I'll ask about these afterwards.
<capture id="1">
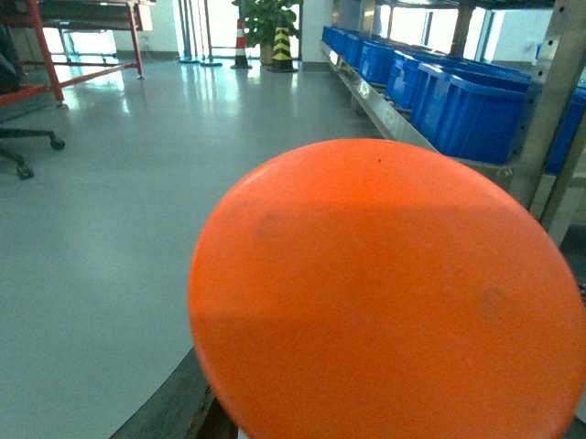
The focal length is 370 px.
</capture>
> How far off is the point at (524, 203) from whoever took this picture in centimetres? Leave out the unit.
77.5
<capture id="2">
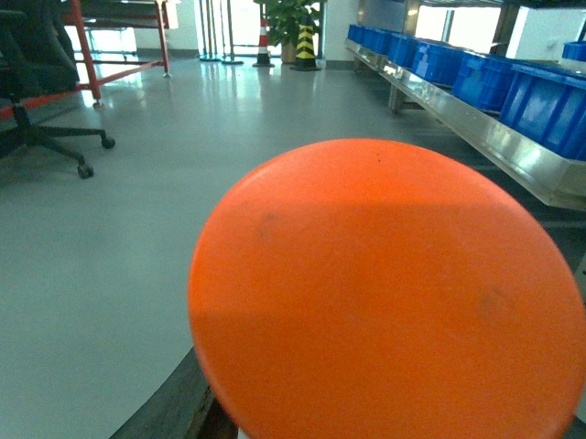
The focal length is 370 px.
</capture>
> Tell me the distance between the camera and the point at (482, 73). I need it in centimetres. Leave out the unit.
124.3
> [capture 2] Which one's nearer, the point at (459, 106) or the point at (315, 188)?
point at (315, 188)
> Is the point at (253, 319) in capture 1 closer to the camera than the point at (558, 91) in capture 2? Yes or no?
yes
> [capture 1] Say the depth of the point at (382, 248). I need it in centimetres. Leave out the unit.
7.1
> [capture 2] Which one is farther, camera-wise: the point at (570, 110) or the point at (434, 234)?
point at (570, 110)
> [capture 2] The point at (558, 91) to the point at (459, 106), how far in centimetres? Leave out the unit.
42.0
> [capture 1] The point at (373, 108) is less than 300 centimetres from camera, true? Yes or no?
yes
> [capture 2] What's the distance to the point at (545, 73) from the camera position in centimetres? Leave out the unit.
89.2
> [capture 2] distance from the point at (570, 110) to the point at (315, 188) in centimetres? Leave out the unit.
99.0
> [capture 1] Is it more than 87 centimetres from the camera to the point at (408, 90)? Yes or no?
yes
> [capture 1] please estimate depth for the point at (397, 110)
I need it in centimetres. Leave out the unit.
118.1
